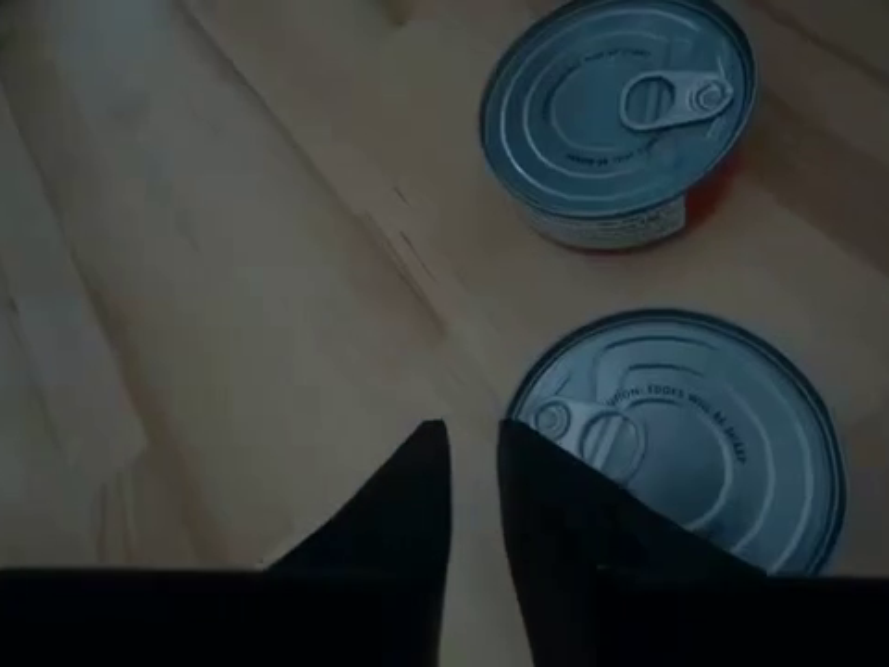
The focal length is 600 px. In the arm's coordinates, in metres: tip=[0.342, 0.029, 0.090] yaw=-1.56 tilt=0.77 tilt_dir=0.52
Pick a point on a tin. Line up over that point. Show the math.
Tin: pixel (619, 100)
Where the gripper would land: (580, 477)
Offset right in the image ≈ 0.026 m
Offset up in the image ≈ 0.117 m
Image right, in the arm's axes = (cos(yaw), sin(yaw)) = (cos(-1.56), sin(-1.56)) = (0.011, -1.000)
Image up, in the arm's axes = (-sin(yaw), cos(yaw)) = (1.000, 0.011)
Move = offset right * image right + offset up * image up = 0.026 * (0.011, -1.000) + 0.117 * (1.000, 0.011) = (0.117, -0.025) m
Target = tip + move = (0.342, 0.029) + (0.117, -0.025) = (0.459, 0.004) m
Length of the move = sqrt(0.117^2 + (-0.025)^2) = 0.120 m
Lined up already (within 0.02 m)? 0.120 >= 0.02, so no
